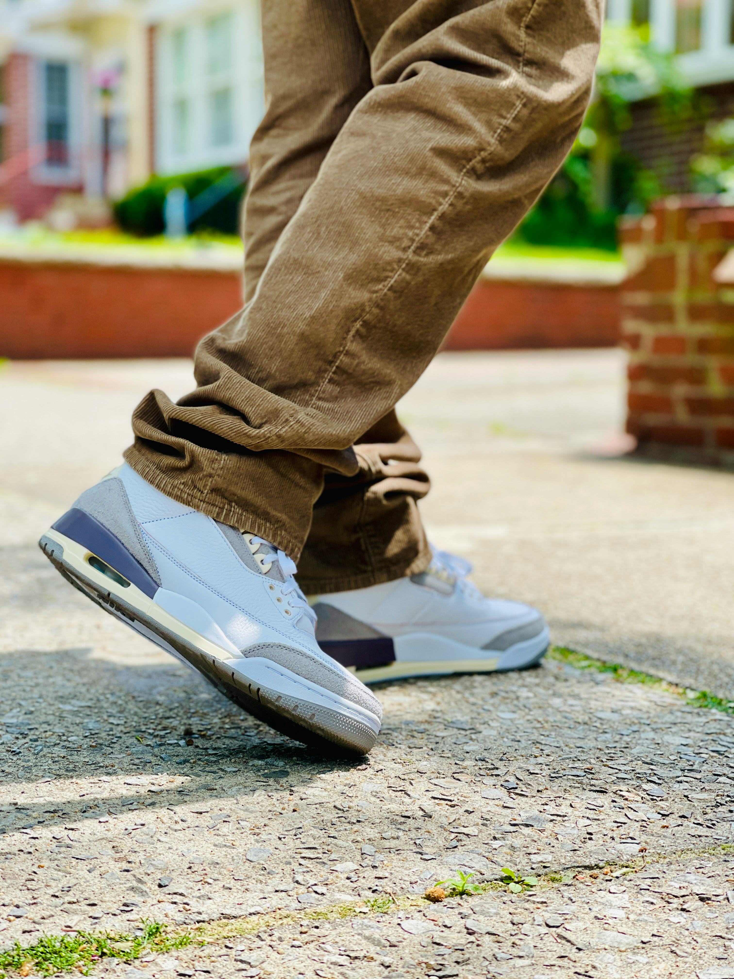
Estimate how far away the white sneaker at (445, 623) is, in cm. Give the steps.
Edge pixels: (316, 636), (540, 614)
Real span across the view ≈ 30.4 cm
Span in pixels = sqrt((540 - 316)^2 + (636 - 614)^2) = 225 px
Focal length ≈ 1080 px
Depth = focal length * real span / span in pixels = 1080 * 30.4 / 225 = 145.9 cm
